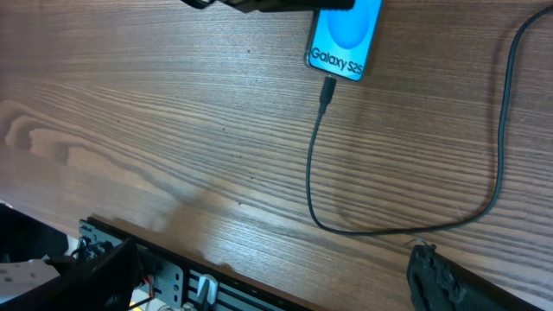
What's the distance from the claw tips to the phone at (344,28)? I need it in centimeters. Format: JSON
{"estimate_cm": 22.5}
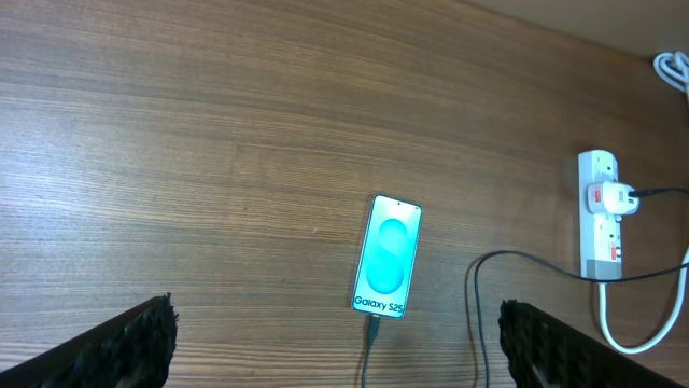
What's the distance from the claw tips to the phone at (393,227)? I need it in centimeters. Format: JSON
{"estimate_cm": 35.7}
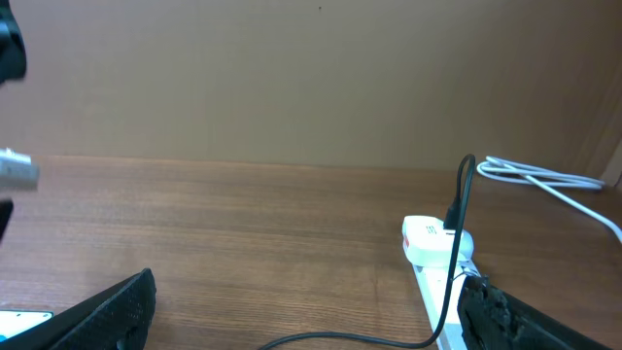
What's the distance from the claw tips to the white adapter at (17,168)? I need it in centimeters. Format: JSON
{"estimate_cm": 30.4}
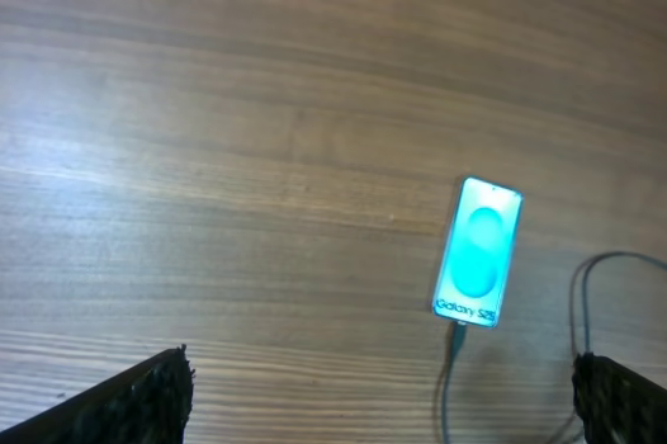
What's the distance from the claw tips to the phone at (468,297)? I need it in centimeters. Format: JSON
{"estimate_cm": 33.4}
